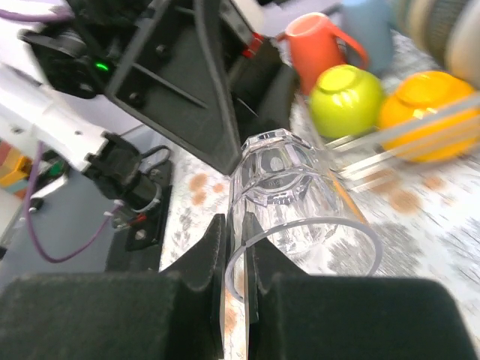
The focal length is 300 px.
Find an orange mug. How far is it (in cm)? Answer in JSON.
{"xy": [312, 35], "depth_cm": 41.0}
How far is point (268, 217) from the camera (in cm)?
10.8
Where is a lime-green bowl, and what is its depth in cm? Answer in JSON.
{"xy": [347, 95], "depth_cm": 37.5}
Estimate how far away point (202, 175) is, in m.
0.540
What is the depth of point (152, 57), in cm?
15.6
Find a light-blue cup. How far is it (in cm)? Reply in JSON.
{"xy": [365, 18], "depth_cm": 40.1}
